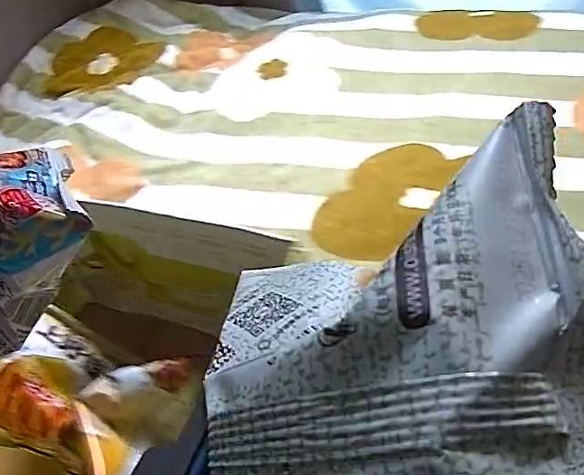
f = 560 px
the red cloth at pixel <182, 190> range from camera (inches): Not in this picture.
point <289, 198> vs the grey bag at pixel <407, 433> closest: grey bag at pixel <407, 433>
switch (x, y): Switch not visible.
